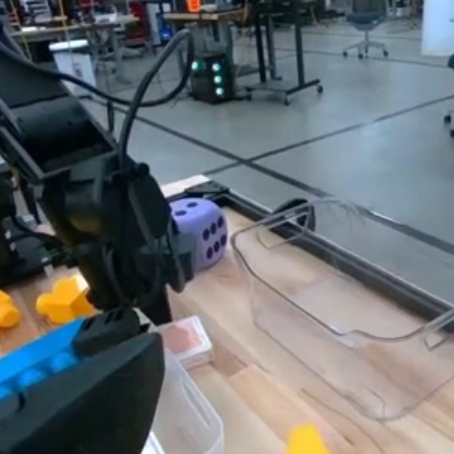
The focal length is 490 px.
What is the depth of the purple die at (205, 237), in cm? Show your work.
Actual size ≈ 10.0 cm
Edge pixels: (190, 198), (216, 262)
Size in the image = sqrt((216 - 190)^2 + (262 - 198)^2) = 69 px
Distance = focal length * actual size / size in the image = 490 * 10.0 / 69 = 71.0 cm
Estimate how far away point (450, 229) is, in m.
2.56
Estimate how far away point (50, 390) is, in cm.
7.5
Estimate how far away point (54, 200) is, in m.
0.41
